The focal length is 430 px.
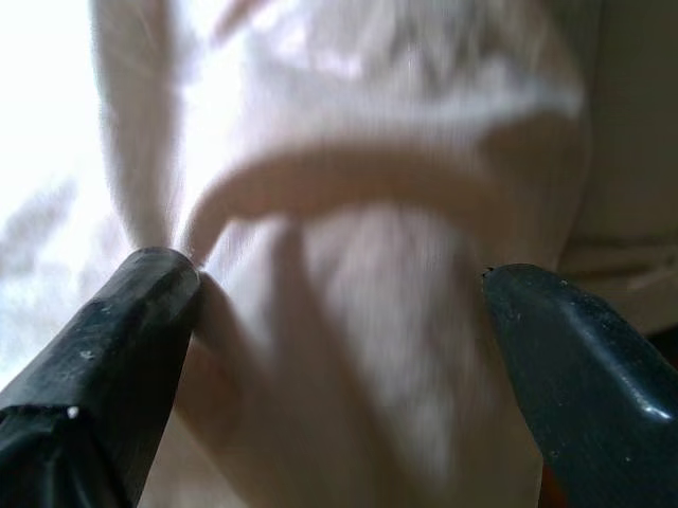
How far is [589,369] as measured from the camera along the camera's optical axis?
0.07m

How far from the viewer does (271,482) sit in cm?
9.5

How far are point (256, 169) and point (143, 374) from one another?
0.173ft

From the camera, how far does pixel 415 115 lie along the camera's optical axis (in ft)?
0.36

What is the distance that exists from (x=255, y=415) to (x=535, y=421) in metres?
0.06

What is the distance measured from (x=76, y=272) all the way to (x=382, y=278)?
77 mm

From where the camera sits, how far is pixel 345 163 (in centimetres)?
10.4

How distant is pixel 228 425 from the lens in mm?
96

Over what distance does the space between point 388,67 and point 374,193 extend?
35mm

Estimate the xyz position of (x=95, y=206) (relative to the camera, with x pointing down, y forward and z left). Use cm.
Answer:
(-1.1, 11.0, 6.3)

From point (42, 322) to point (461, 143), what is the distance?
0.12m

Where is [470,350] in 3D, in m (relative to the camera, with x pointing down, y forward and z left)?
(0.025, 0.103, -0.032)

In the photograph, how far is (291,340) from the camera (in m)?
0.10

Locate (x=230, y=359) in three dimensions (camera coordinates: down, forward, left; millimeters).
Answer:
(25, 97, 25)

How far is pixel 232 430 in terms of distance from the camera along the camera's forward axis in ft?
0.31

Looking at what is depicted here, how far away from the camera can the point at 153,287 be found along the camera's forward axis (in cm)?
7.8

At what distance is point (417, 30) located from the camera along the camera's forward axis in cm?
11.4
